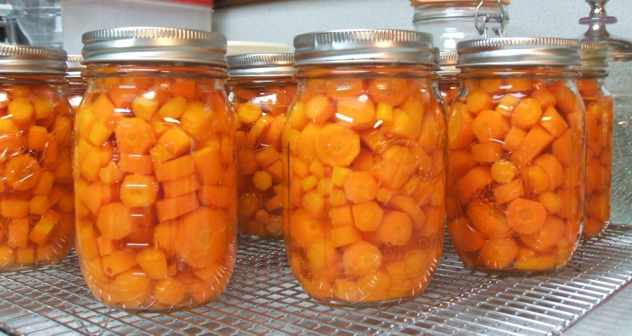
camera depth of the sliced carrot at (203, 236) (centimetres) = 48
Euclidean the sliced carrot at (203, 236)–the metal jar lid at (155, 46) (centimetres) = 10
depth to the glass canning jar at (155, 170) (centimetres) = 46
the diced carrot cube at (176, 206) depth estimate (centimetres) = 47
the spot at pixel (337, 62) camera range (centimetres) = 47
